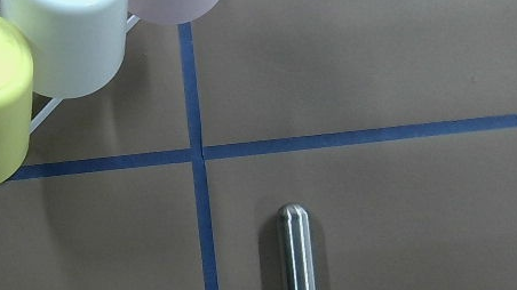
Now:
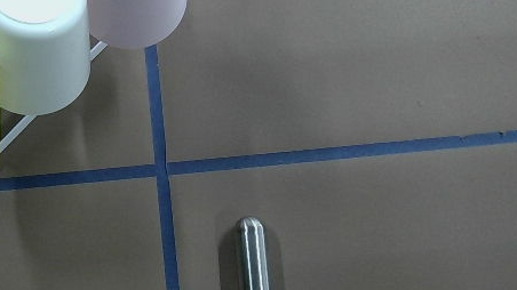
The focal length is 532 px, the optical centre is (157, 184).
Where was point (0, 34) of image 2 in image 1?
[35, 10]
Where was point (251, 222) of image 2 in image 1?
[294, 209]
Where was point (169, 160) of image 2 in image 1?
[205, 144]
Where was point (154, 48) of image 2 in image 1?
[188, 24]
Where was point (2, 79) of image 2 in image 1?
[36, 59]
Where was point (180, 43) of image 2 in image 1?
[215, 18]
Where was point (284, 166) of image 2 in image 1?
[328, 149]
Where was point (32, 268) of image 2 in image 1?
[62, 260]
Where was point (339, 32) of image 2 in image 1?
[386, 4]
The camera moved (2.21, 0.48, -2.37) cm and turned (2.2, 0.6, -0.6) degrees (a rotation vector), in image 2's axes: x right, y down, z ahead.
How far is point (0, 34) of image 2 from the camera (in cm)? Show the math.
Match in image 1: (35, 10)
Lens distortion: small
With the camera's turn undone = (35, 10) rotated by (-2.2, -0.6, 0.6) degrees = (32, 31)
Shift in x = 32 - 0 = 32 px
Pixels from centre = 32 - 157 = -125 px
Depth = (focal length · move right - pixels from centre · move ahead) / shift = (532 · 2.21 - (-125) · (-2.37)) / 32 = (1175.72 - 296.25) / 32 = 879.47 / 32 = 27.5 cm
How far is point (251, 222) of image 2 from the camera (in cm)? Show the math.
Match in image 1: (294, 209)
Lens distortion: small
With the camera's turn undone = (294, 209) rotated by (-2.2, -0.6, 0.6) degrees = (288, 231)
Shift in x = 288 - 251 = 37 px
Pixels from centre = 288 - 157 = 131 px
Depth = (focal length · move right - pixels from centre · move ahead) / shift = (532 · 2.21 - 131 · (-2.37)) / 37 = (1175.72 - (-310.47)) / 37 = 1486.19 / 37 = 40.2 cm
